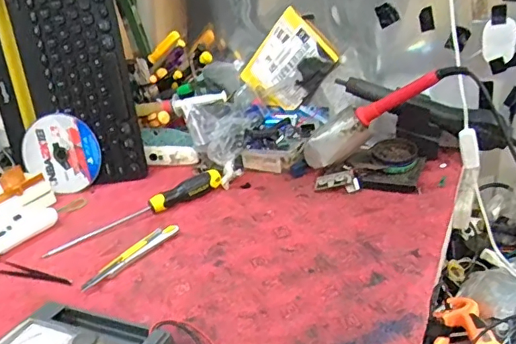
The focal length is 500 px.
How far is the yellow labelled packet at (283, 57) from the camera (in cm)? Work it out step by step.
Edge pixels: (318, 29), (261, 101)
Real size across the view ≈ 14.1 cm
Size in the image = √((318 − 261)² + (101 − 29)²) = 92 px
Distance = focal length × real size ÷ size in the image = 500 × 14.1 ÷ 92 = 76.6 cm
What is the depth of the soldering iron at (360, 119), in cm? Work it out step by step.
Edge pixels: (312, 168), (460, 67)
Real size across the view ≈ 22.8 cm
Size in the image = √((460 − 312)² + (168 − 67)²) = 179 px
Distance = focal length × real size ÷ size in the image = 500 × 22.8 ÷ 179 = 63.7 cm
